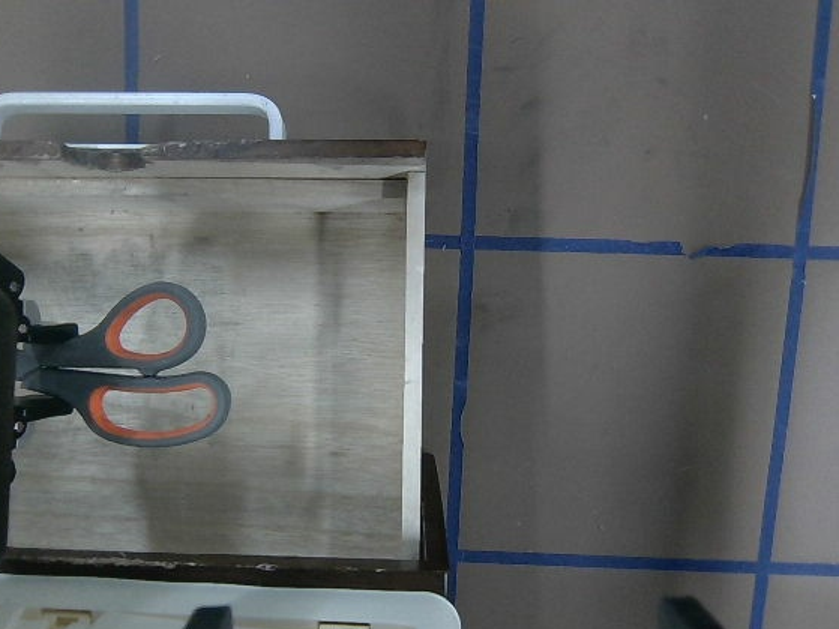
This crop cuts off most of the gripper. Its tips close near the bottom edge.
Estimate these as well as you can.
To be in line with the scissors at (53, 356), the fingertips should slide 17.8 centimetres left.
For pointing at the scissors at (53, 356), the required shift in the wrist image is up.
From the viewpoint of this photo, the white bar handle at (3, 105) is 36.6 centimetres away.
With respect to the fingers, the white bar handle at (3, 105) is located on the left.
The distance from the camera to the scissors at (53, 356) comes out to 34.1 centimetres.
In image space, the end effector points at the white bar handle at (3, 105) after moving up.
